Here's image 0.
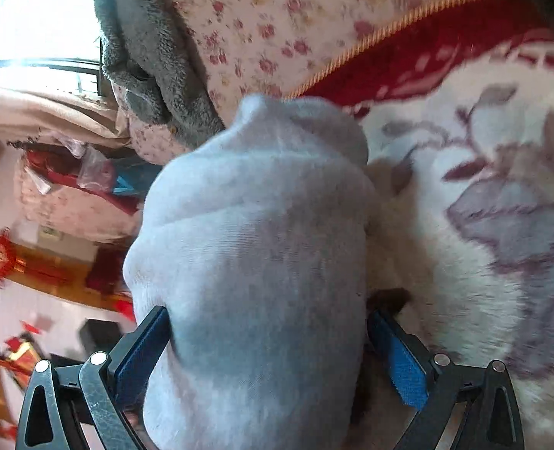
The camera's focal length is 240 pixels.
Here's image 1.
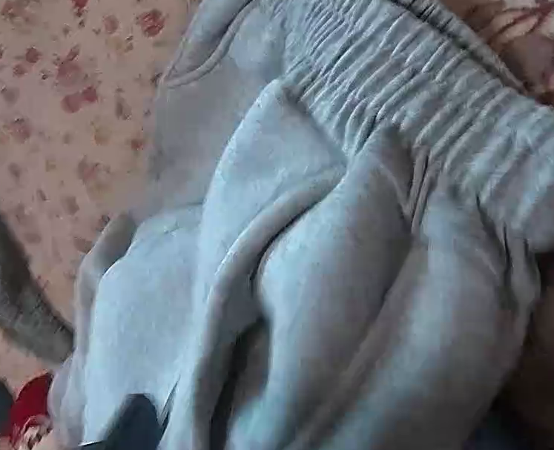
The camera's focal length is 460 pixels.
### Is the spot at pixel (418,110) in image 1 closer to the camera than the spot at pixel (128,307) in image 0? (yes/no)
yes

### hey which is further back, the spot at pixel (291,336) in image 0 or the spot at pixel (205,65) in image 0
the spot at pixel (205,65) in image 0

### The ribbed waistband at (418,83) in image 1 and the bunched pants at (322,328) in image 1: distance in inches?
2.9 in

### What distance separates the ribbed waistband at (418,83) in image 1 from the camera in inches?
4.8 in

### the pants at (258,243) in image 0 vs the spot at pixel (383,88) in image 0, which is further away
the spot at pixel (383,88) in image 0

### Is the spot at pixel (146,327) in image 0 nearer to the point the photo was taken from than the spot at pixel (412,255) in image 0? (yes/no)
yes

